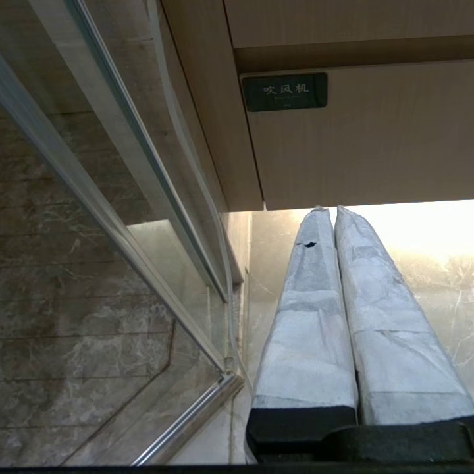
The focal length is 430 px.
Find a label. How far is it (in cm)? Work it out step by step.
Position in the image: (284, 91)
Endpoints: (243, 95), (326, 89)
Size in pixels = sqrt((326 - 243)^2 + (95 - 89)^2) = 83 px
Real size ≈ 9.8 cm
Distance from the camera = focal length * real size / size in pixels = 430 * 9.8 / 83 = 50.8 cm
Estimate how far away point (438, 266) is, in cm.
86.5
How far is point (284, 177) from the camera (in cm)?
63.4
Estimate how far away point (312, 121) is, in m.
0.545
